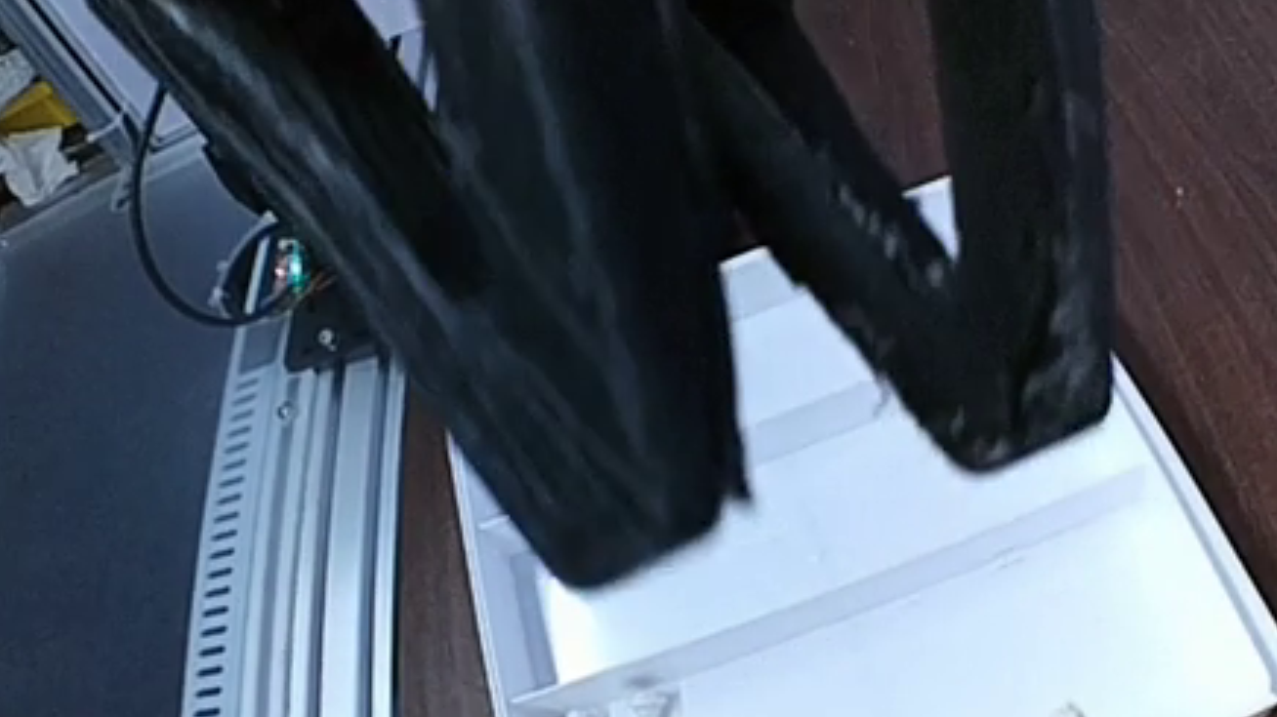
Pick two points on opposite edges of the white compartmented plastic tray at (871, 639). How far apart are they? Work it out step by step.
True size ≈ 27.2 cm
Edge pixels: (488, 672), (1175, 455)
Size in the image = sqrt((1175 - 488)^2 + (672 - 455)^2) = 720 px
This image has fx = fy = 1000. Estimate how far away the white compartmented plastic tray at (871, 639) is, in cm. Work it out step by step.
Depth = focal length * true size / size in the image = 1000 * 27.2 / 720 = 37.8 cm
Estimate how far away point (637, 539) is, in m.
0.05
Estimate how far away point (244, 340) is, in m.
0.55
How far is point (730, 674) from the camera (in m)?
0.38
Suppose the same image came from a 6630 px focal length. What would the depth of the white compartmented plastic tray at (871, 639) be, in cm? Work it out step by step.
Depth = focal length * true size / size in the image = 6630 * 27.2 / 720 = 250.5 cm
